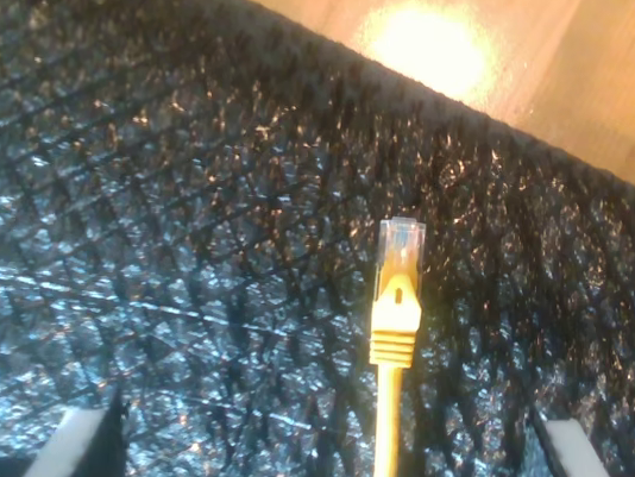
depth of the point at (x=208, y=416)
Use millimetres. roughly 202 millimeters
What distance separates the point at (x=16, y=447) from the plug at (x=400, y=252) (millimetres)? roughly 121 millimeters
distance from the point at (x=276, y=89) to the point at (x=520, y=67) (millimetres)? roughly 129 millimeters
